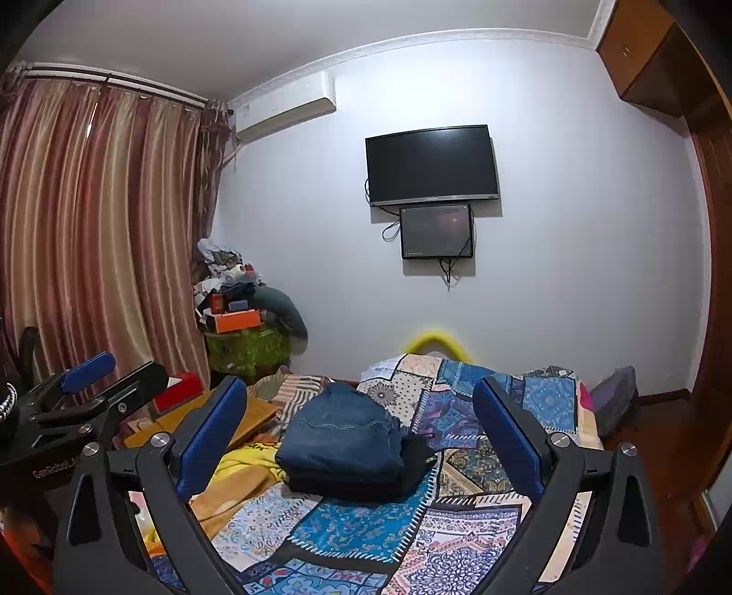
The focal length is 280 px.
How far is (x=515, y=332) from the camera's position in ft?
4.533

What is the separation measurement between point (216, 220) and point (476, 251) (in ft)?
6.332

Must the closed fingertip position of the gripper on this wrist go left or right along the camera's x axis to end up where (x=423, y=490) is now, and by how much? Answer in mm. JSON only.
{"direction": "right", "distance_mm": 125}

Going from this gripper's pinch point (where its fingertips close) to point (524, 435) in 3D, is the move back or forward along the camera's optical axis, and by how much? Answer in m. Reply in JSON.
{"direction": "back", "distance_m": 0.056}

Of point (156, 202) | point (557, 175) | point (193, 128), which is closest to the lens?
point (557, 175)

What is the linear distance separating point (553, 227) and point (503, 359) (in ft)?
2.574

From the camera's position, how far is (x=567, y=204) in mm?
1141

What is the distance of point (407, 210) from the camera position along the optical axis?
1.429m

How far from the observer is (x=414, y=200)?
140.5 centimetres

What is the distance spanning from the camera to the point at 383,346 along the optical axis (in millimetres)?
1697

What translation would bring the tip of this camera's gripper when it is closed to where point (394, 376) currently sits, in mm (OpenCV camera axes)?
(112, 186, 700)

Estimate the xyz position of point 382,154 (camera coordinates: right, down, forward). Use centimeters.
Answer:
(14.2, -83.4, 142.3)

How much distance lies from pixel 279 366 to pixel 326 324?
0.435 metres

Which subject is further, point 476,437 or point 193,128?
point 193,128

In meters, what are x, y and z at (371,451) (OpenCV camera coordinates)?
(0.026, 0.268, 0.463)

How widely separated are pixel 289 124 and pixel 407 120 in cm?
86.1

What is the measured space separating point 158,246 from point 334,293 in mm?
1211

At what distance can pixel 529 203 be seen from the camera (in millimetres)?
1232

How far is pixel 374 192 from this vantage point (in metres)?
1.483

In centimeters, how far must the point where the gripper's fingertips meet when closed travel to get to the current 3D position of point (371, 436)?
44.4

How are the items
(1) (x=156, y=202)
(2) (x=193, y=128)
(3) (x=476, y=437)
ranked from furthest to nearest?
(2) (x=193, y=128) > (1) (x=156, y=202) > (3) (x=476, y=437)

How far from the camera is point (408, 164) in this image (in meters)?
1.378

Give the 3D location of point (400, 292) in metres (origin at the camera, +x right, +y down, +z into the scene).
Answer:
(0.246, -0.064, 1.598)

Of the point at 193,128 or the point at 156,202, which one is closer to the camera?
the point at 156,202

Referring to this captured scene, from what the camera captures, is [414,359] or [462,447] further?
[414,359]

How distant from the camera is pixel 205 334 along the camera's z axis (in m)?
1.609

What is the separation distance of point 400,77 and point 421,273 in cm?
126.8
